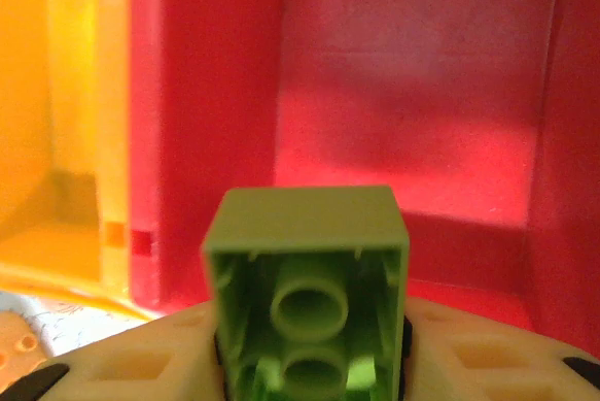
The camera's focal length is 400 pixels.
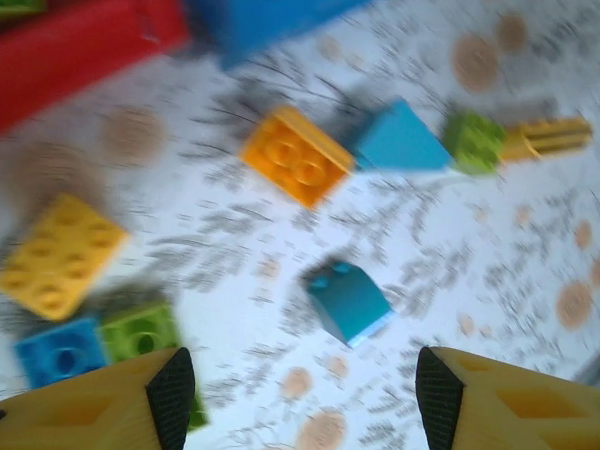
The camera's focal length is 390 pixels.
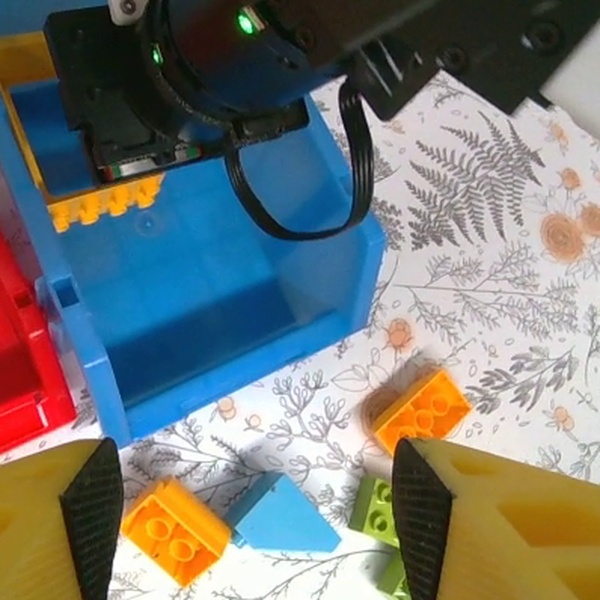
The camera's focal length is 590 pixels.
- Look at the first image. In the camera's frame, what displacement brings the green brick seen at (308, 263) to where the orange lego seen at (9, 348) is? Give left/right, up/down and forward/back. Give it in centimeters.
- 15.5 centimetres left; 7.9 centimetres down; 13.5 centimetres forward.
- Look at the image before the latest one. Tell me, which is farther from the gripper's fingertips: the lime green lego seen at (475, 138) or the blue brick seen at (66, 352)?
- The lime green lego.
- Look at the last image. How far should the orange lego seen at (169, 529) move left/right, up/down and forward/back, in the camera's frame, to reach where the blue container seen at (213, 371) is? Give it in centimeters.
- 2.2 centimetres right; 8.0 centimetres up; 0.1 centimetres forward.
